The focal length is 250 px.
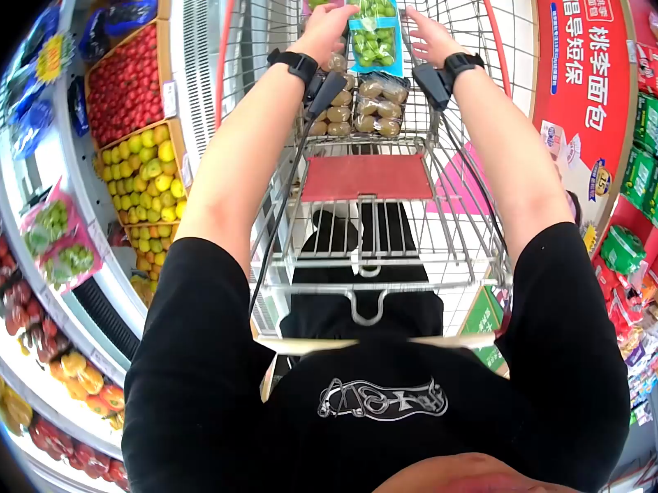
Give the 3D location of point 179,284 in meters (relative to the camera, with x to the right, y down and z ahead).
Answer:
(-0.111, 0.027, 0.162)

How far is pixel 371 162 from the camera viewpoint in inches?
22.36

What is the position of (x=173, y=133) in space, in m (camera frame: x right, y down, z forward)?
(-0.409, -0.289, 0.519)

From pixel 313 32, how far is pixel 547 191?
12.49 inches

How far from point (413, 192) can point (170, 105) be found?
2.019 feet

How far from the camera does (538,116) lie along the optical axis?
2.651ft

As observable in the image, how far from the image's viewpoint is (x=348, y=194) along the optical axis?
1.619 feet

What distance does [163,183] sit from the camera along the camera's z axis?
0.59 m

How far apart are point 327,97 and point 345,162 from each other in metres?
0.29

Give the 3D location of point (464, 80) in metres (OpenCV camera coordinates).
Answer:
(0.163, -0.209, 0.230)

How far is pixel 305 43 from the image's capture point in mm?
232

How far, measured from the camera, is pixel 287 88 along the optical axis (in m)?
0.24

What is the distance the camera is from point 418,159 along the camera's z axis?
1.865ft

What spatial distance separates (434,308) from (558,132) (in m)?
1.05

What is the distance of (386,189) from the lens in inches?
19.18

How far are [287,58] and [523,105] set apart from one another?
1.33 meters

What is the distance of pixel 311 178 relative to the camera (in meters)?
0.54
